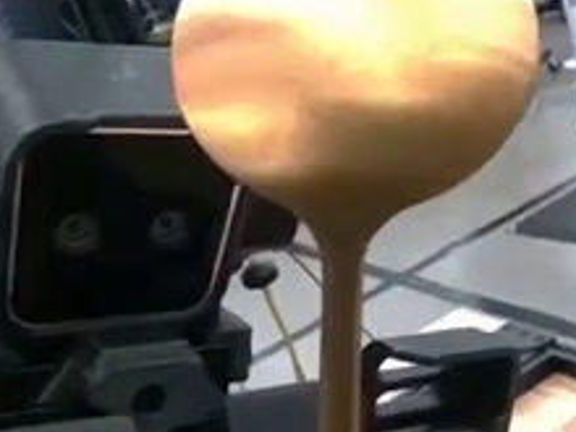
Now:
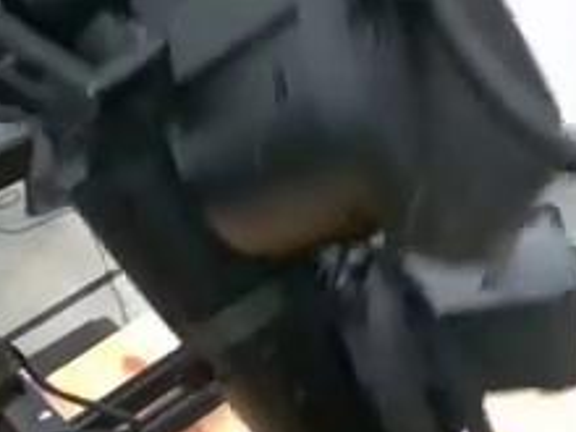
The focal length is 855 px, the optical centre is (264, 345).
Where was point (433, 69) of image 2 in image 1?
moved
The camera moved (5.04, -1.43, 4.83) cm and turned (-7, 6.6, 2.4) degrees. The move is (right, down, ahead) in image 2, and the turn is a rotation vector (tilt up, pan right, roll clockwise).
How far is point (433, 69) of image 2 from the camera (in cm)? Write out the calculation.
In image 1: it moved, so can't triangulate
Depth ≈ 16.6 cm
